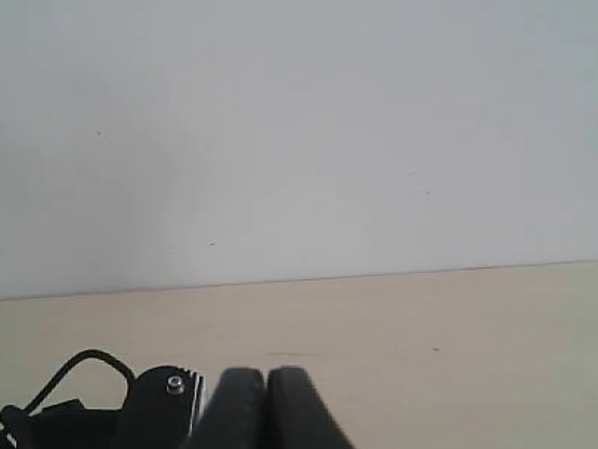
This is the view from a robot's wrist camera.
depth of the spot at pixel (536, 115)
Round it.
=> Its depth is about 0.62 m.
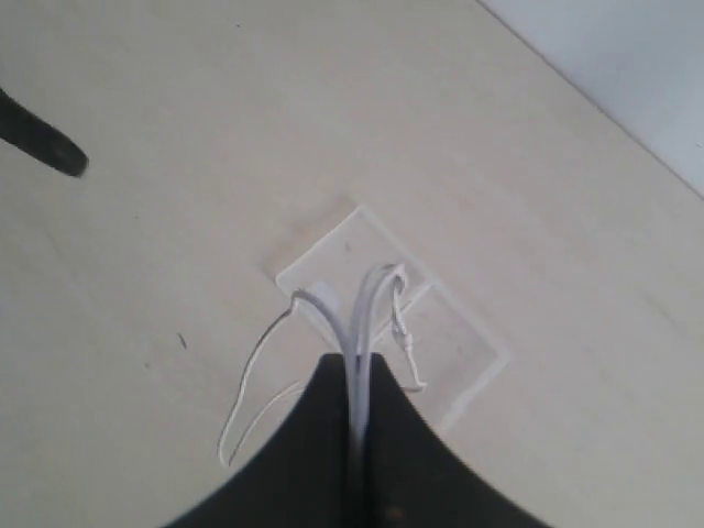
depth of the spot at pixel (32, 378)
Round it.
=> Its depth is about 0.42 m.
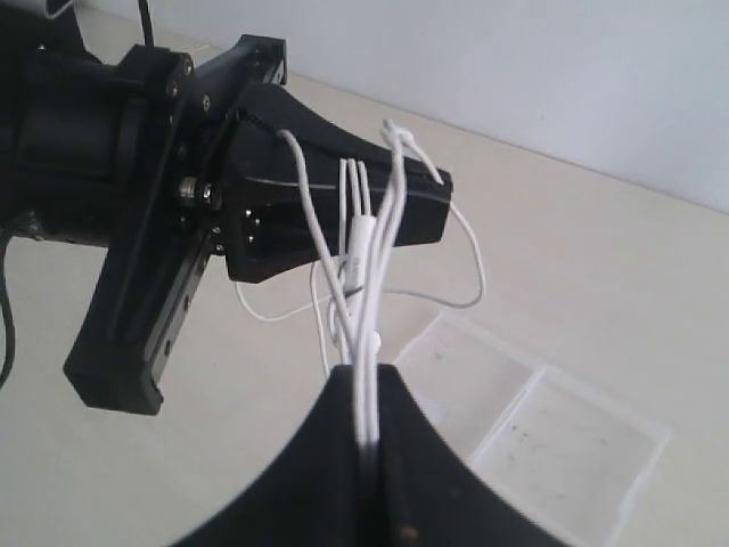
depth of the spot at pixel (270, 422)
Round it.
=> Its depth is about 0.43 m.
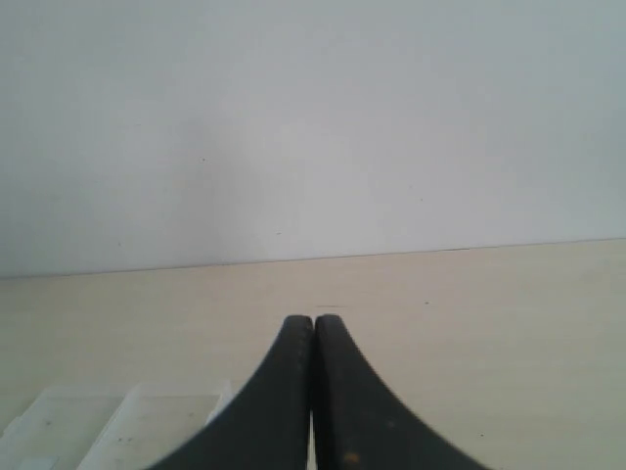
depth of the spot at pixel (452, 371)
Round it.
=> Its depth is about 0.45 m.
